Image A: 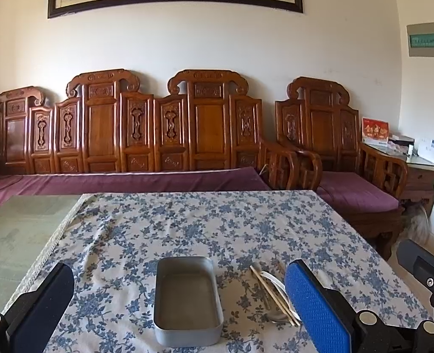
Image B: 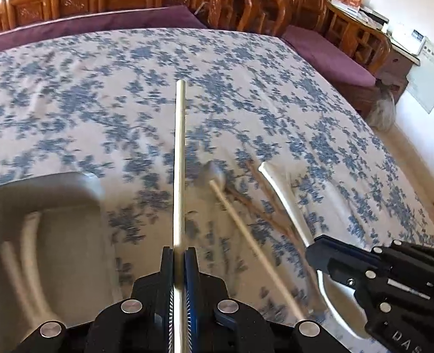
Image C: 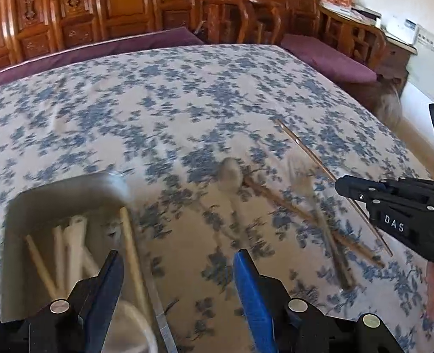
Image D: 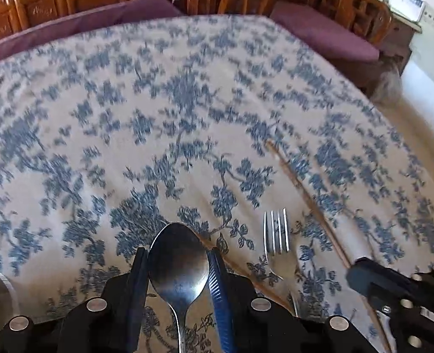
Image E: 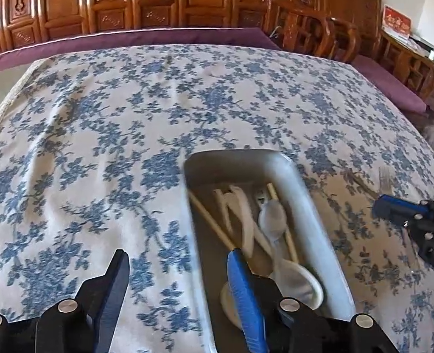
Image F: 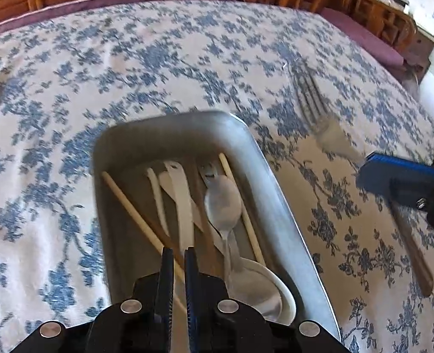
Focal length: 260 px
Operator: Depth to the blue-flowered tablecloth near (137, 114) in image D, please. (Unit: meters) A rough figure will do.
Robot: Estimated at 0.3 metres.
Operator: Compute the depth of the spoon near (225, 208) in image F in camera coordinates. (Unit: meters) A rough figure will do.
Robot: I'd say 0.2 metres.
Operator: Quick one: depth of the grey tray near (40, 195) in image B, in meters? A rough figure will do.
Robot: I'd estimate 0.2 metres.
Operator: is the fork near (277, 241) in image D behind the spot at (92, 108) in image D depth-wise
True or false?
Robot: false
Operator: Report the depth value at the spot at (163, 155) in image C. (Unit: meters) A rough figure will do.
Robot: The depth is 0.3 metres.
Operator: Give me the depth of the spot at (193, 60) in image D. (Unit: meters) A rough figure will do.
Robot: Close to 0.4 metres.
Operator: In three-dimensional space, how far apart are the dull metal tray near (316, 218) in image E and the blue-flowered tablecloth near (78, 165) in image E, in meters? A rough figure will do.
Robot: Close to 0.3 metres.
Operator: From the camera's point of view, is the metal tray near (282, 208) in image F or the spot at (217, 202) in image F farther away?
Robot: It would be the spot at (217, 202) in image F.
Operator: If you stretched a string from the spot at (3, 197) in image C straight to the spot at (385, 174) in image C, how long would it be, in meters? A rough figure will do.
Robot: I get 0.6 metres.
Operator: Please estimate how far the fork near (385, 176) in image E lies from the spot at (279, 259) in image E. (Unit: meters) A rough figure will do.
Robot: Somewhere around 0.3 metres.
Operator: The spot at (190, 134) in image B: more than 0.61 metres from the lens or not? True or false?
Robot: false
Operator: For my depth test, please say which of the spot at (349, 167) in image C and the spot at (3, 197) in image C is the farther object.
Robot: Looks like the spot at (349, 167) in image C.
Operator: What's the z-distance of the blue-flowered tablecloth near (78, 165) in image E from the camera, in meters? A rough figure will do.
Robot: Looks like 0.3 metres.
